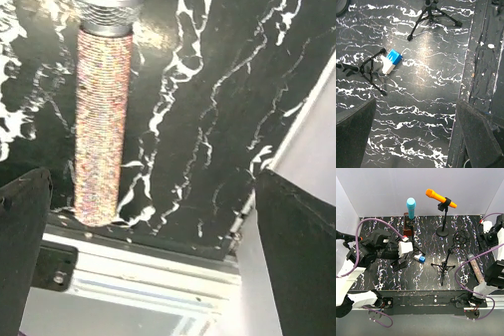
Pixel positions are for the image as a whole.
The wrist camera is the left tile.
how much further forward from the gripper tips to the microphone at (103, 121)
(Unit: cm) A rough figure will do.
12 cm forward.
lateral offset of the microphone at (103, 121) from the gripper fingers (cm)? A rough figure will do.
Probably 4 cm to the left.
